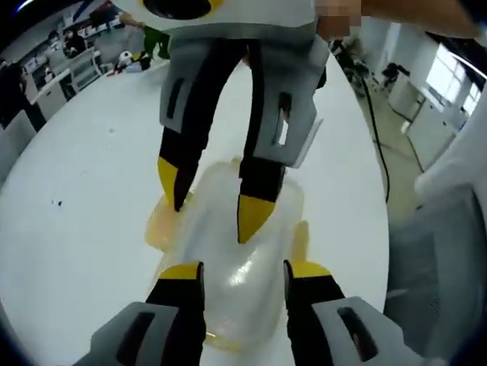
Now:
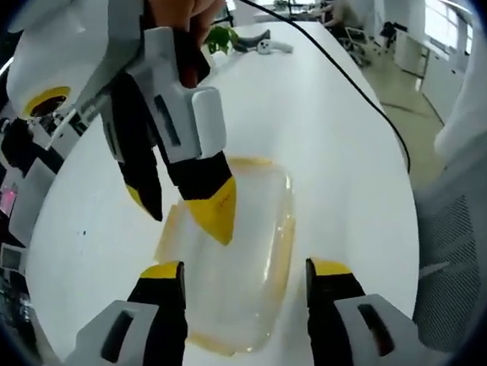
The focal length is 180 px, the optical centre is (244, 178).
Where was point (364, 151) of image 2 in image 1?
[353, 180]
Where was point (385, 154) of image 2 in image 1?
[370, 186]
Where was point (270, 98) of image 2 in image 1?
hidden
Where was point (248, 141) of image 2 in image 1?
hidden
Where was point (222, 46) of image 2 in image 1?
hidden
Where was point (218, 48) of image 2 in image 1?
hidden
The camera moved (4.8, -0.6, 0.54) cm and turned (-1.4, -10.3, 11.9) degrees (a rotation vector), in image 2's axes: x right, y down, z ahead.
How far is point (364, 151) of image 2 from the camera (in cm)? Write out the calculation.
In image 1: (353, 180)
Lens distortion: too large to triangulate
Estimated depth ≈ 24.0 cm
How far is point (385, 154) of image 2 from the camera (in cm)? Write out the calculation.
In image 1: (370, 186)
Lens distortion: too large to triangulate
Estimated depth ≈ 22.7 cm
